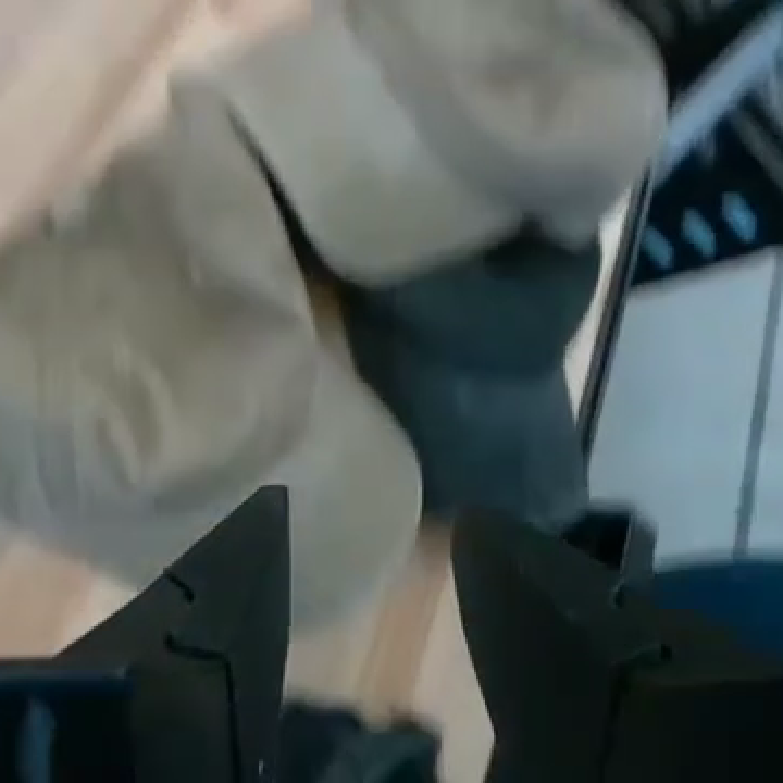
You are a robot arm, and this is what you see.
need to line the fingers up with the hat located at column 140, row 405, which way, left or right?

left

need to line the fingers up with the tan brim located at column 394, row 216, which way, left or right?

right

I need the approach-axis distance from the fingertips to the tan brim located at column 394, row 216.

about 9.4 inches

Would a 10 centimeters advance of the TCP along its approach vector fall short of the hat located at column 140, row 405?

yes

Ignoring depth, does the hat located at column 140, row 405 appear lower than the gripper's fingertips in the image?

no

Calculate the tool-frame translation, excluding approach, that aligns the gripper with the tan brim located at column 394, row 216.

1.0 inches right / 0.9 inches up

